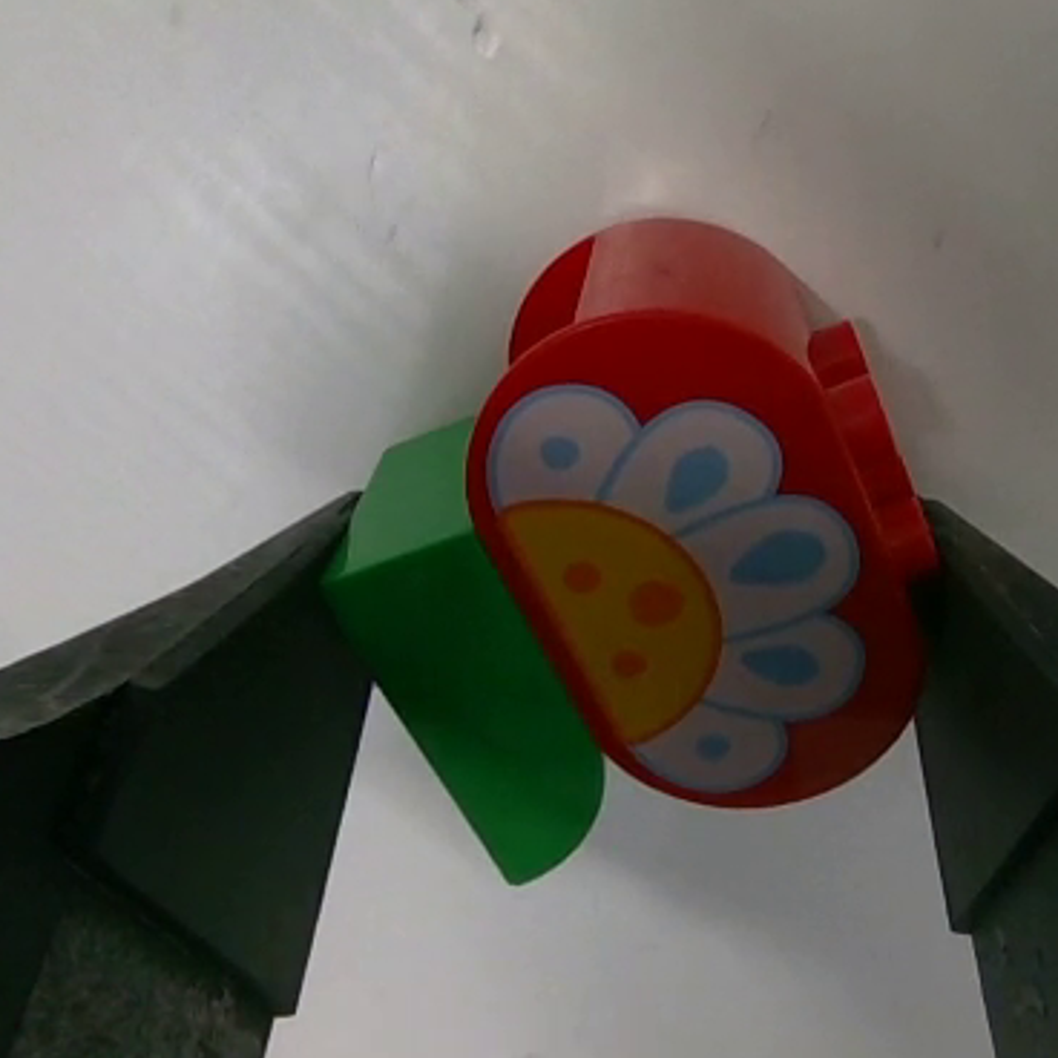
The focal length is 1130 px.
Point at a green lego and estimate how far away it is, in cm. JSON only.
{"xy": [424, 608], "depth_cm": 12.1}
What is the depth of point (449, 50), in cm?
12.7
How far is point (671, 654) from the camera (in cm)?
12.1
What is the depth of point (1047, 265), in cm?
13.4
